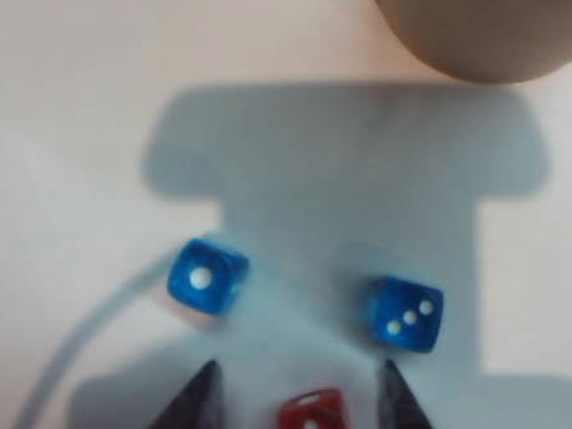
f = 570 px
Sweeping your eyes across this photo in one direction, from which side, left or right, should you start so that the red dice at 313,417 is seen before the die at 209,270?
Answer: right
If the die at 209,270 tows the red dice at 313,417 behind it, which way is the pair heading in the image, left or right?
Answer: left
